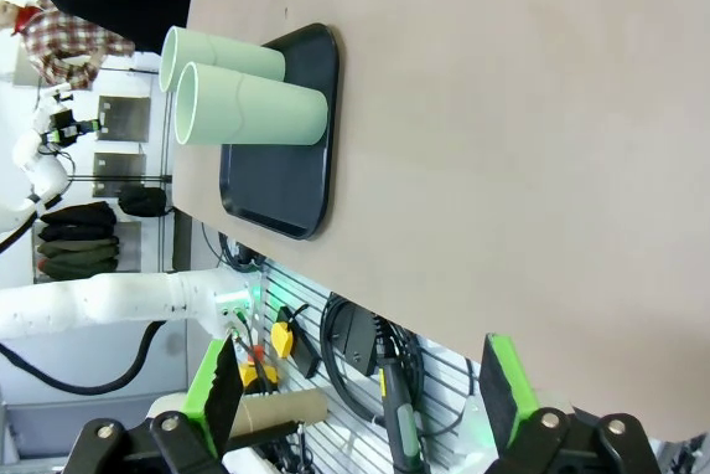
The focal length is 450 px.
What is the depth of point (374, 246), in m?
0.442
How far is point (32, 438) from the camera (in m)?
3.635
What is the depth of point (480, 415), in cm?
50.1
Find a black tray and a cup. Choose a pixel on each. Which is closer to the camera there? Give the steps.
Black tray: at (274, 186), depth ≈ 61.6 cm
Cup: at (224, 106), depth ≈ 42.1 cm
Depths: 42.1 < 61.6
Answer: cup
